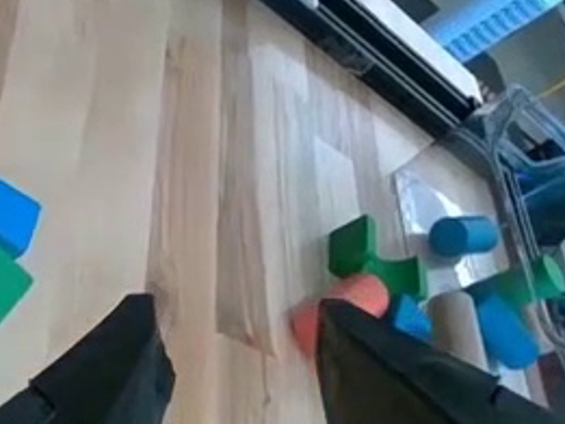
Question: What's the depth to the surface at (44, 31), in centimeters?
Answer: 33.7 cm

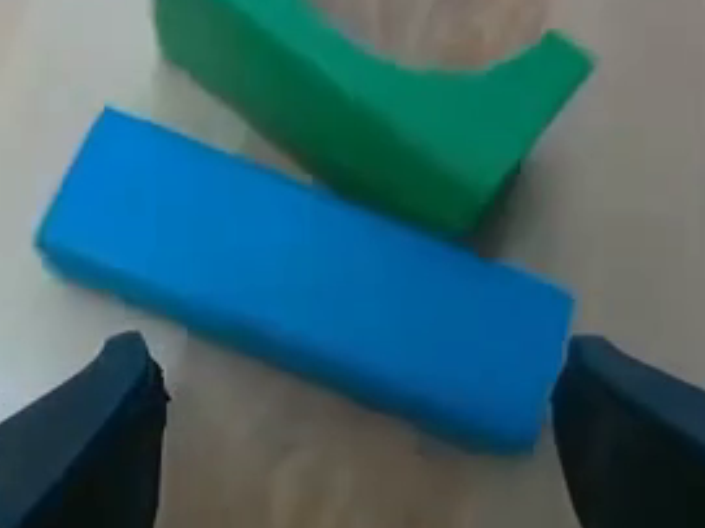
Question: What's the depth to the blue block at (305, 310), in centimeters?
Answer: 11.7 cm

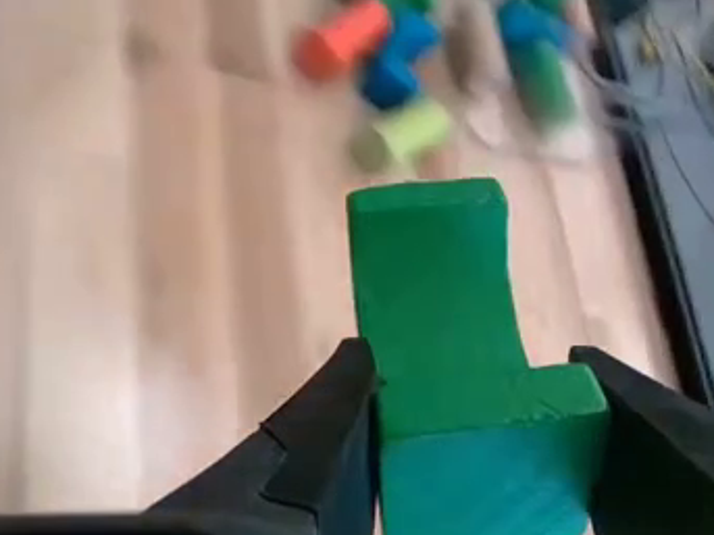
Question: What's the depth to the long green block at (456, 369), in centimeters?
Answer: 9.5 cm

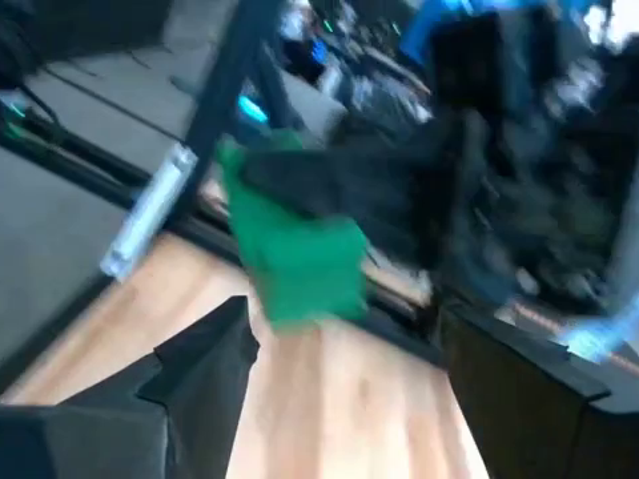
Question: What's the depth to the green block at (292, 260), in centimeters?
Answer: 13.4 cm

